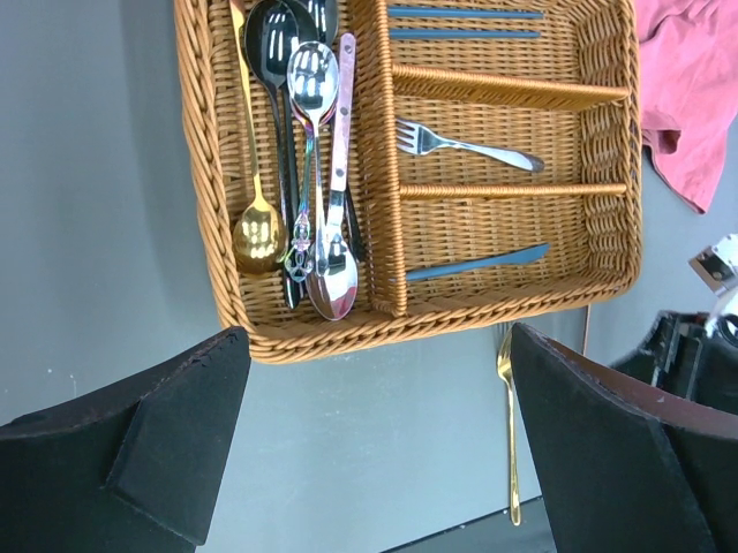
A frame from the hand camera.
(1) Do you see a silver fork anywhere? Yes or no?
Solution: Yes
